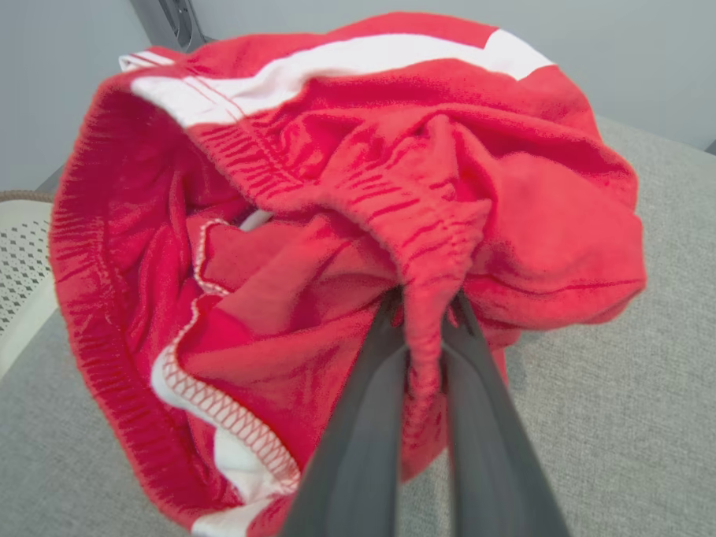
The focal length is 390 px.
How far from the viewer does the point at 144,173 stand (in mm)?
174

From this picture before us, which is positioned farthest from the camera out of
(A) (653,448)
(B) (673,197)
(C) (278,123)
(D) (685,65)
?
(D) (685,65)

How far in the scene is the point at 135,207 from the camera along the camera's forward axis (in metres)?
0.18

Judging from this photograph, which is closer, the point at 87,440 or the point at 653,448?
the point at 653,448

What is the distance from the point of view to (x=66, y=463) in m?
0.19

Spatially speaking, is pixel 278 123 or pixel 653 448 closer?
pixel 278 123

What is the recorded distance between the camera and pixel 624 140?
278 mm

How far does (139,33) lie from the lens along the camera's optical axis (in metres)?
0.66

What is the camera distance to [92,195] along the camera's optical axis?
169 millimetres

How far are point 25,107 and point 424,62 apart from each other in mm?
645

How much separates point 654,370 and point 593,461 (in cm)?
6.2

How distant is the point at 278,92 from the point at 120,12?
26.65 inches

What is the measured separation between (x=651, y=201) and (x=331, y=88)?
0.23 m

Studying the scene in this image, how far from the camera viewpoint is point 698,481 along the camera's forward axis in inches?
6.28

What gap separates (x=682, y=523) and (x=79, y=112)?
0.82 meters

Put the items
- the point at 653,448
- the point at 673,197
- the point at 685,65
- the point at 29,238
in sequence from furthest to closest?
the point at 29,238
the point at 685,65
the point at 673,197
the point at 653,448

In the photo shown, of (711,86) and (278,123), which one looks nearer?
(278,123)

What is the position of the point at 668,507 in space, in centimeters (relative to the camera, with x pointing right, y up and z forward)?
(14.1, -11.1, 15.6)

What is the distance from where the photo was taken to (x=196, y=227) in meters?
0.18

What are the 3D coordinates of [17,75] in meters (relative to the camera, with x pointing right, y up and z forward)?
(-0.438, 0.250, 0.533)

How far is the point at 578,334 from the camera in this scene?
19.5cm

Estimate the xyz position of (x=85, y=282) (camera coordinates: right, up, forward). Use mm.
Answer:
(-112, -6, 174)

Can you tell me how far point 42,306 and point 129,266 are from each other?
1.858 ft
